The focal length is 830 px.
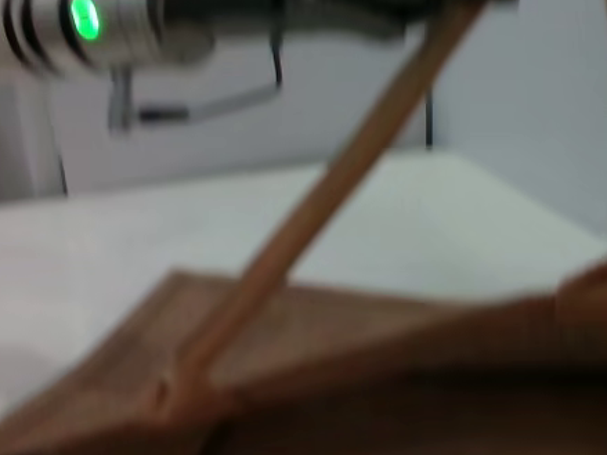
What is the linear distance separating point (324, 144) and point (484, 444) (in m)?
0.521

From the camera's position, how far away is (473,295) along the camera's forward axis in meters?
0.576

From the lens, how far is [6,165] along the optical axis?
82.5 centimetres

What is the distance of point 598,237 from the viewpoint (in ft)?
2.172

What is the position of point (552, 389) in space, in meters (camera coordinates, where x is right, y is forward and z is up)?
(0.133, 0.447, -0.086)

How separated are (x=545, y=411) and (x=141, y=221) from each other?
1.437ft

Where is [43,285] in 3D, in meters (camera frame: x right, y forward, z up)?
(-0.192, 0.637, -0.043)

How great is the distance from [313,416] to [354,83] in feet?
1.645

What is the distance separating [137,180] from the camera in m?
0.839

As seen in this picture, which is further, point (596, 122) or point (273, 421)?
point (596, 122)

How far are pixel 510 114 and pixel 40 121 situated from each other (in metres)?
0.438

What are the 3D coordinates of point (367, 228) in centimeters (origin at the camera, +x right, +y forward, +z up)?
(5.4, 71.3, -0.1)

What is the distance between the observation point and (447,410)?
0.434 metres

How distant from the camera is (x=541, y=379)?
0.455 m

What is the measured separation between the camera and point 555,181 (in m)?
0.707

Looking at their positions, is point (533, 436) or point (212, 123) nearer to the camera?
point (533, 436)

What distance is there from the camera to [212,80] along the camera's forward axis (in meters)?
0.823

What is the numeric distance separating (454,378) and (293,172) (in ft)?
1.464

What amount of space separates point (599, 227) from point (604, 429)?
0.280m

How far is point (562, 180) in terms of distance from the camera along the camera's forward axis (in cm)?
69.7

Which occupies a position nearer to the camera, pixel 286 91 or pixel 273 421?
pixel 273 421
